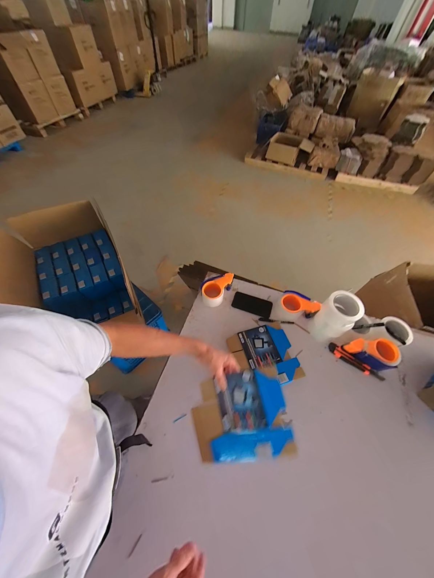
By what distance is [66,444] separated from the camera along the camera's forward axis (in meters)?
0.260

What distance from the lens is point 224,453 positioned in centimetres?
53.3

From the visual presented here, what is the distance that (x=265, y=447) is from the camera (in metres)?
0.499

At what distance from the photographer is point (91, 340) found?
32.5 cm

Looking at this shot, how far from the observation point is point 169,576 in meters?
0.357

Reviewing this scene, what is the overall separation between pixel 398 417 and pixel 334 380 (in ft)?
0.642

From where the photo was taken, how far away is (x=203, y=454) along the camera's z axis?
542 mm

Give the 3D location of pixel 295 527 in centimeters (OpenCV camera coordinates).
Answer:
(26.7, 81.2, 68.9)

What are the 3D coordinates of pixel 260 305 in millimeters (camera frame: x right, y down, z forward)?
(176, 69, 829)

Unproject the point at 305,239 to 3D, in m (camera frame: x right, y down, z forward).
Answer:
(1.039, -0.576, 2.371)

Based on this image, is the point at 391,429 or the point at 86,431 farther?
the point at 391,429

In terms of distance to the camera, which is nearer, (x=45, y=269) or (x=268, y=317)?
(x=268, y=317)

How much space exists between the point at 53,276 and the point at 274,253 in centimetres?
222.8

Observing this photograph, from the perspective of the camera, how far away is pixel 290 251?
98.00 inches

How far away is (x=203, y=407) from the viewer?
1.769 feet

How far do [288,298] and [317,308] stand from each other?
110 mm

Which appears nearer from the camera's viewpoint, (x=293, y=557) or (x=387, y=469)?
(x=387, y=469)

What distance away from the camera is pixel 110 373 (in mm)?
1408

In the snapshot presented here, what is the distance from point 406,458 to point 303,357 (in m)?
0.353

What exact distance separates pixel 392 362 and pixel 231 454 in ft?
1.889

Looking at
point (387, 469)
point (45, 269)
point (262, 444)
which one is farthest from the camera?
point (45, 269)

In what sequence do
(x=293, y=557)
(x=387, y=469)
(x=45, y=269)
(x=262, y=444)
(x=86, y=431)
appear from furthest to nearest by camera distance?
(x=45, y=269) > (x=293, y=557) > (x=387, y=469) > (x=262, y=444) > (x=86, y=431)

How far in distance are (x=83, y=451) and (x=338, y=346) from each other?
775 millimetres
